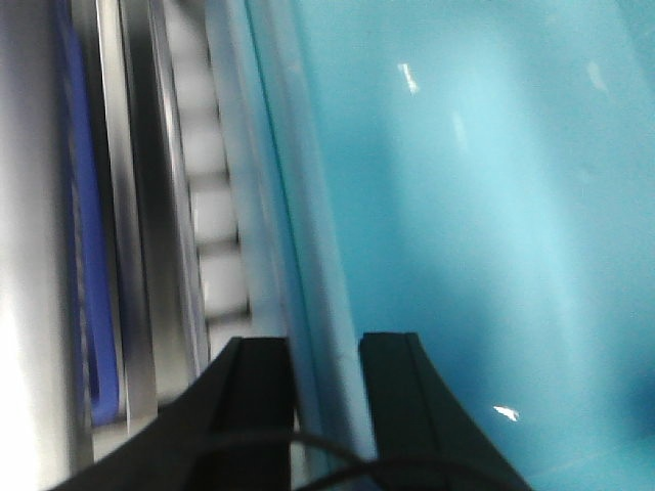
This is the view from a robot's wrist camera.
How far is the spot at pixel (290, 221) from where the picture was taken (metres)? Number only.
0.112
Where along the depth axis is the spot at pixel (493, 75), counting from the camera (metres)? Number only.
0.222
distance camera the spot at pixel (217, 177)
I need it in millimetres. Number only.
258
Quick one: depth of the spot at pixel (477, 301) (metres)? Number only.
0.205
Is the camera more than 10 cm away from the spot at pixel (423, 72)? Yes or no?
Yes.
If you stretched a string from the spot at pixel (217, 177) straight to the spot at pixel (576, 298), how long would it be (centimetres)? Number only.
17.4
